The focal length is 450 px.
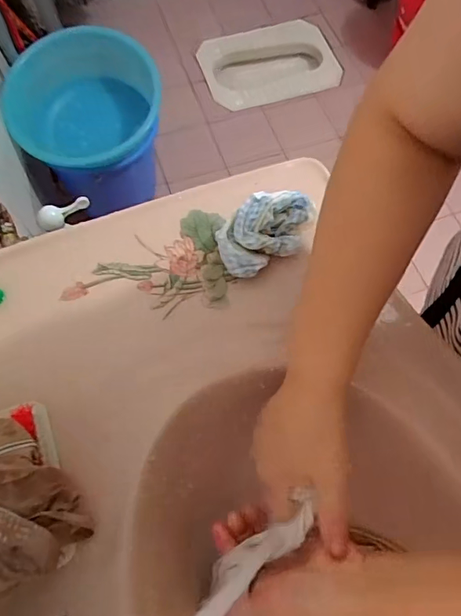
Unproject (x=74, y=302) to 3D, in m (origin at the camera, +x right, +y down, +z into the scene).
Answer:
(-0.152, -0.006, 0.443)

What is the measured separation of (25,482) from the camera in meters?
0.328

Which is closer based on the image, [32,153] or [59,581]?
[59,581]

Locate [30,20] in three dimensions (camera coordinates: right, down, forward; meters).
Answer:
(-0.545, -0.783, 1.234)

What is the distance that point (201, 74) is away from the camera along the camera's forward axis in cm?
145.5

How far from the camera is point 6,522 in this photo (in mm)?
306

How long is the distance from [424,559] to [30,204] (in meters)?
1.015

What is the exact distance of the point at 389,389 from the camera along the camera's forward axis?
412 millimetres

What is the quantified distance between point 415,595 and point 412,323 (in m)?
0.227

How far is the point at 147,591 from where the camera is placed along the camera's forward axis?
0.374m

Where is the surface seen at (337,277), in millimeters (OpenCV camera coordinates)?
(81, -23, 341)

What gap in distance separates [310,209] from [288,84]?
1157 millimetres

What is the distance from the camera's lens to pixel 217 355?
0.414 metres

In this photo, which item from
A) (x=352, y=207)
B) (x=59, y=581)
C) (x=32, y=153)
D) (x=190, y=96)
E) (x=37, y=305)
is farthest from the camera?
(x=190, y=96)

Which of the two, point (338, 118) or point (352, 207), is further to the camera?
point (338, 118)

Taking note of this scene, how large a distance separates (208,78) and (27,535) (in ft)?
4.575

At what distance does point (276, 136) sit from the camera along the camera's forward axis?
1.388 metres

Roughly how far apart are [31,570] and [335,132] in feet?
4.608

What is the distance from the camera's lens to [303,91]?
1458 mm

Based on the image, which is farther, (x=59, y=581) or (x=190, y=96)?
(x=190, y=96)

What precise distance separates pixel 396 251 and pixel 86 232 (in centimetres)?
30.1

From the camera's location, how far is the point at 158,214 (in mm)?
466

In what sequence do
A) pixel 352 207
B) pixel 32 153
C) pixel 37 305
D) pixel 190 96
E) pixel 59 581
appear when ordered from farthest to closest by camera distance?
pixel 190 96
pixel 32 153
pixel 37 305
pixel 59 581
pixel 352 207
